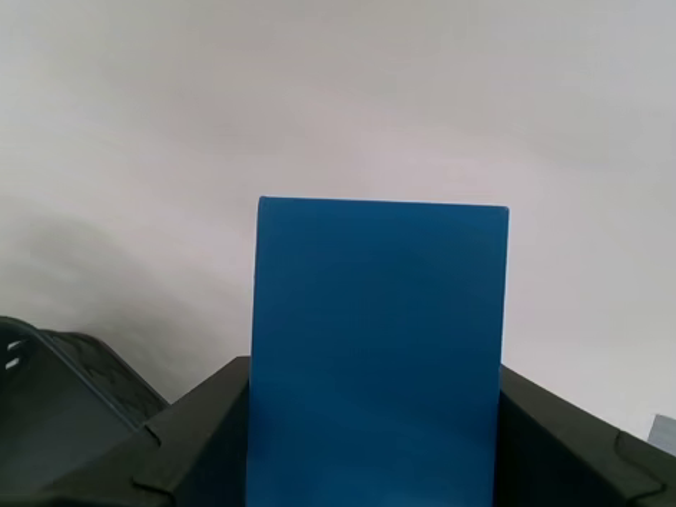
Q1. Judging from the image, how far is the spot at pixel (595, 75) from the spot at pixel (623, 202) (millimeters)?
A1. 56 mm

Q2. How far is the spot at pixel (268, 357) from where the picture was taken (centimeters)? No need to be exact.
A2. 9 cm

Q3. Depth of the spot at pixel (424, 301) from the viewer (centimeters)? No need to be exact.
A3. 9 cm

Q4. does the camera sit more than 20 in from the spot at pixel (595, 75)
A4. no

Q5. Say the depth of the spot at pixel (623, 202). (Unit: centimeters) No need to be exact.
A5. 24 cm

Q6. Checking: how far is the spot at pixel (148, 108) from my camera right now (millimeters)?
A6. 243 mm

